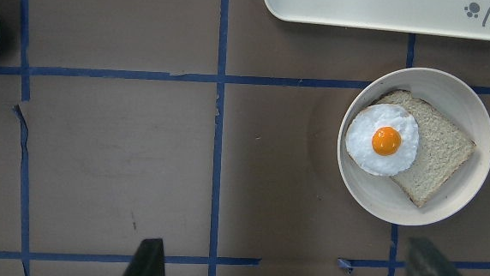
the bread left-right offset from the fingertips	23 centimeters to the right
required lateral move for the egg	right
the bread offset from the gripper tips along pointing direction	34 centimeters
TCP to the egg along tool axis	32 centimeters
